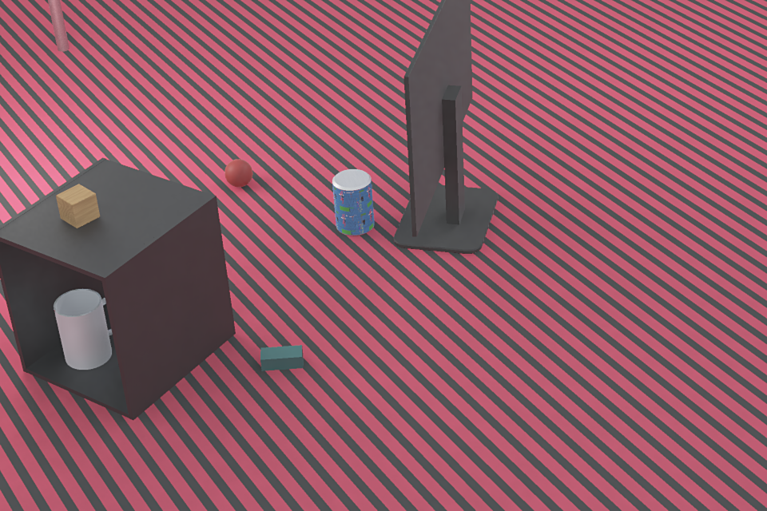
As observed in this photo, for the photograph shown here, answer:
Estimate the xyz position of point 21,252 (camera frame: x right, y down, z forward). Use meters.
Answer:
(-0.598, -0.005, 2.455)

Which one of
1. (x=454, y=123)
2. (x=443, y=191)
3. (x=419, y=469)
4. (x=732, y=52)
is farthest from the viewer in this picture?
(x=732, y=52)

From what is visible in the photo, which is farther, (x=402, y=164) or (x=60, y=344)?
(x=402, y=164)

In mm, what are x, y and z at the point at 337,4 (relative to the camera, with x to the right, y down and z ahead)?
(-115, -627, 3701)

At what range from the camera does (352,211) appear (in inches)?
110.39

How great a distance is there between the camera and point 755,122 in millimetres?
3110

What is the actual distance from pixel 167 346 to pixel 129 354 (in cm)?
9.4

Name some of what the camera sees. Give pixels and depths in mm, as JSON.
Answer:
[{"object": "block", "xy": [281, 358], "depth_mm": 2504}, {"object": "monitor", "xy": [441, 140], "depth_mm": 2727}]

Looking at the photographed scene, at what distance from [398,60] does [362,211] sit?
0.729 meters

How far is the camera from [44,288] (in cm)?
252.6

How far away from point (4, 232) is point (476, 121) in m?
1.158

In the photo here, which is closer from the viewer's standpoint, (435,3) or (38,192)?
(38,192)

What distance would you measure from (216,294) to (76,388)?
0.924ft

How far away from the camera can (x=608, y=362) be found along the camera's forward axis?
248.4cm

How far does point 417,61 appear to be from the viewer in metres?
2.469

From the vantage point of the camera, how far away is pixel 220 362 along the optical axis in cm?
254.2

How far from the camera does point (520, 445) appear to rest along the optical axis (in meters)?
2.329

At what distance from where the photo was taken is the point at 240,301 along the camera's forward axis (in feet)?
8.815
